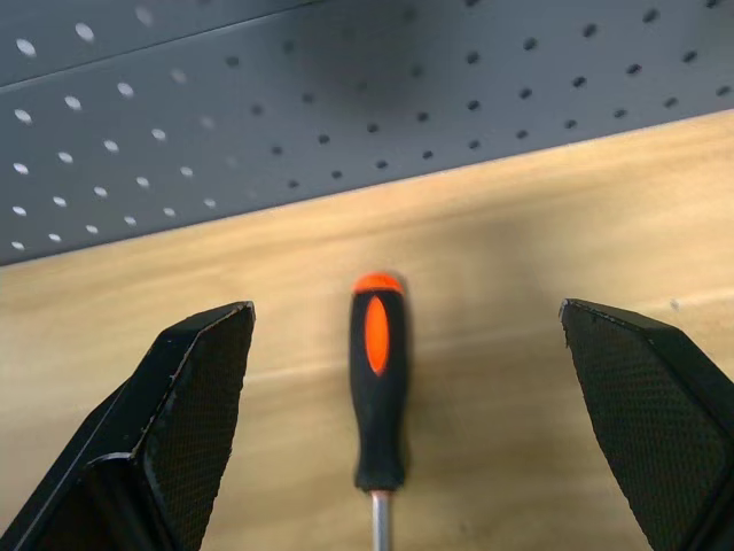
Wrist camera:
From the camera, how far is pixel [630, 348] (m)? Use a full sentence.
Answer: Pixel [630, 348] lies at roughly 0.077 m from the camera.
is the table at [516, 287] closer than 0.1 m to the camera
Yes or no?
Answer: no
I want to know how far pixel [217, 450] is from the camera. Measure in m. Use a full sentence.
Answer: From the viewpoint of this photo, pixel [217, 450] is 0.080 m away.
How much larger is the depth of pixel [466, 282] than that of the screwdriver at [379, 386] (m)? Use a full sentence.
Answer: Pixel [466, 282] is more remote from the camera than the screwdriver at [379, 386] by 0.033 m.
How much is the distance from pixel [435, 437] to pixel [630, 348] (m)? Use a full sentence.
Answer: The distance of pixel [435, 437] from pixel [630, 348] is about 0.124 m.
